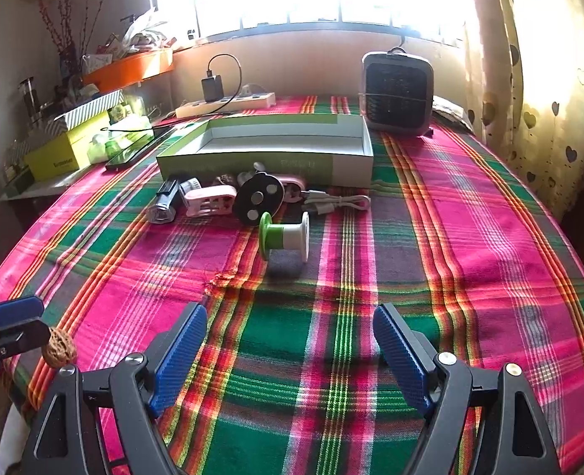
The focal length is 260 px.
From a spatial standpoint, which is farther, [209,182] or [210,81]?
[210,81]

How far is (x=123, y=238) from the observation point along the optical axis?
213 millimetres

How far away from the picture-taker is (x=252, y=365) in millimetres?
124

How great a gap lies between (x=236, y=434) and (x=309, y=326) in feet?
0.238

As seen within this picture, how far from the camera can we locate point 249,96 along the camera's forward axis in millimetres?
551

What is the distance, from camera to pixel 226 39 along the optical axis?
56.7 cm

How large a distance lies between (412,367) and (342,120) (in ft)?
1.103

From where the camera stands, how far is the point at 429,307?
0.460ft

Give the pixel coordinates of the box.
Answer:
[273, 150]

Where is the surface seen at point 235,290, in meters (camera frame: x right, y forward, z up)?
(-0.037, 0.162, -0.034)

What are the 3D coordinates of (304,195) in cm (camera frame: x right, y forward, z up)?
(1.1, 21.5, 3.6)

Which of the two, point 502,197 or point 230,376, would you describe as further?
point 502,197

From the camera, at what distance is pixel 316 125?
346 millimetres

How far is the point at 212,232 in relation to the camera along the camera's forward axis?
0.210 meters

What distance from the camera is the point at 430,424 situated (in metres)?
0.045

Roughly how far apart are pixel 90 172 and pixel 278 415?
517mm

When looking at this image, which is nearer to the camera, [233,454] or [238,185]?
[233,454]

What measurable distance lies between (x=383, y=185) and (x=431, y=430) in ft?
0.779
